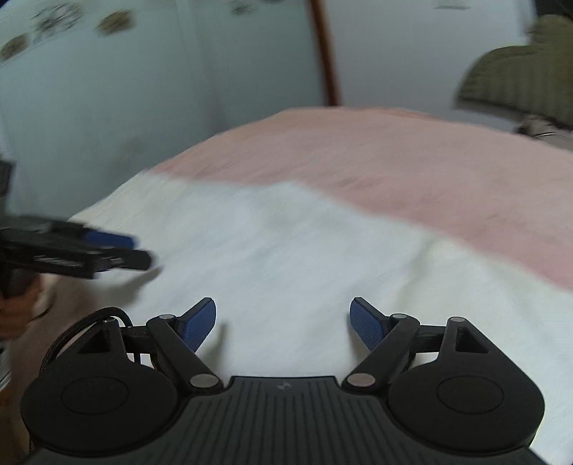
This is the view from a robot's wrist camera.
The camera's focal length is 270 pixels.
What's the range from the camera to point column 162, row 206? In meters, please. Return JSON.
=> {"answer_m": 0.318}
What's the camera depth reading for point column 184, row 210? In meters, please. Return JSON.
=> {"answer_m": 0.299}
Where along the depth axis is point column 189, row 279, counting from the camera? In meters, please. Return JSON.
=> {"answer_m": 0.208}
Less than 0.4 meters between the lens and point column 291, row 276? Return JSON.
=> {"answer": true}
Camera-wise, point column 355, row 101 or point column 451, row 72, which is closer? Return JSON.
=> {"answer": "point column 451, row 72"}
